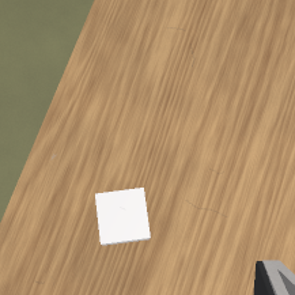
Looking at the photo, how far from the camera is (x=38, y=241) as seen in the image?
28.3 centimetres

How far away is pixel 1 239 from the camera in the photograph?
282 mm

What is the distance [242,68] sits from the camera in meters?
0.302

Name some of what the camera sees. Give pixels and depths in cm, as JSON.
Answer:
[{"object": "block", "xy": [123, 216], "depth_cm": 26.3}]

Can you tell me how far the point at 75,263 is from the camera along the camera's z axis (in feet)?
0.922

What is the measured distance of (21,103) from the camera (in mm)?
297
